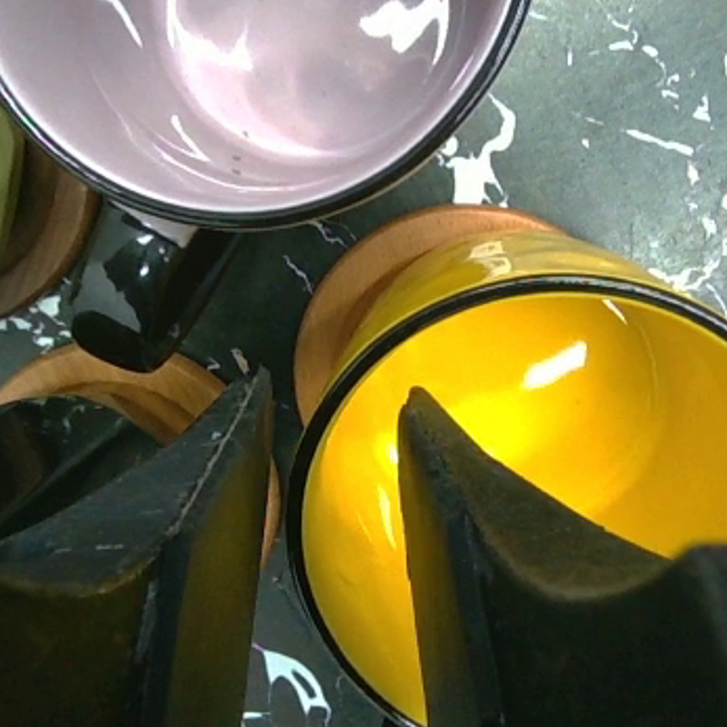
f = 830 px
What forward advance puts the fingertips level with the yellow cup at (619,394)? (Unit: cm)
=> 3.3
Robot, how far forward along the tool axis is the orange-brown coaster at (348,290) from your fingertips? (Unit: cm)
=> 5.8
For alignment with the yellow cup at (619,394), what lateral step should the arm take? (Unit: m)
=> 0.072 to the right
